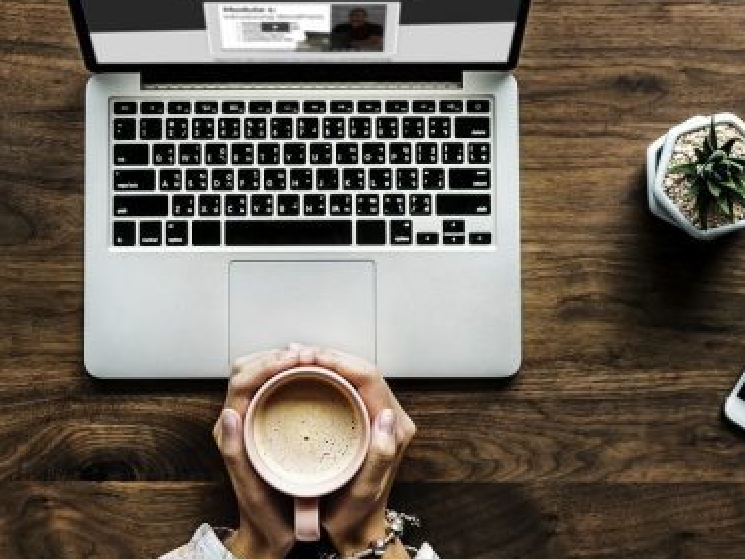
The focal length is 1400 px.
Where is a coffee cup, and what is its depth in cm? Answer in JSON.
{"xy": [307, 437], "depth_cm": 95.4}
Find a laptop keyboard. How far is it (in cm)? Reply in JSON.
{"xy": [299, 173], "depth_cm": 97.4}
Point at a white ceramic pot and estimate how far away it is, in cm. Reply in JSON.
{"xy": [663, 163], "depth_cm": 94.8}
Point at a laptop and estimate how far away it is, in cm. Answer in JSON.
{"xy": [301, 141], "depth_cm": 97.6}
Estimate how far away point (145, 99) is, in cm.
97.9
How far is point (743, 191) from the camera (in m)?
0.923
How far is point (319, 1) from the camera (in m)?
0.907
